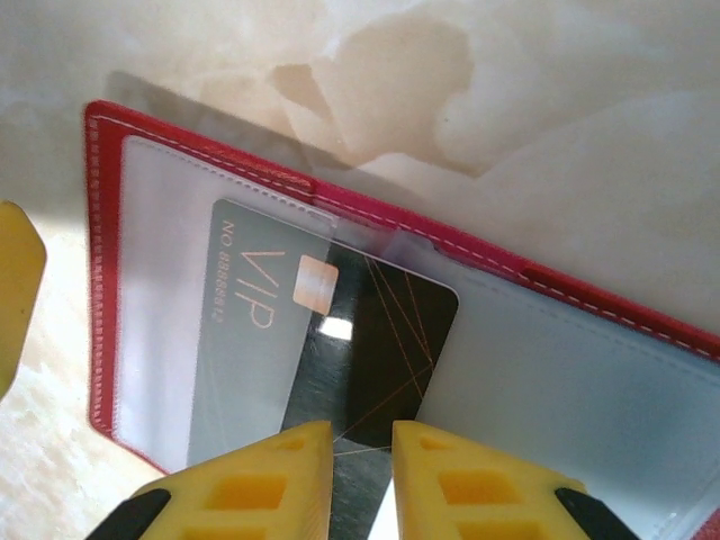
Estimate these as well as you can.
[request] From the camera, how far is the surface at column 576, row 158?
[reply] The surface at column 576, row 158 sits about 74 mm away.
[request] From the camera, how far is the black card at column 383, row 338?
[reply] The black card at column 383, row 338 sits about 87 mm away.
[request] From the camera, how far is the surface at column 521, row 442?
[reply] The surface at column 521, row 442 sits about 89 mm away.
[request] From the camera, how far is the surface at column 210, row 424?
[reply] The surface at column 210, row 424 sits about 116 mm away.
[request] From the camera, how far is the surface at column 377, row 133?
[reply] The surface at column 377, row 133 sits about 85 mm away.
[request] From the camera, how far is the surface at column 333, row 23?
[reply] The surface at column 333, row 23 sits about 82 mm away.
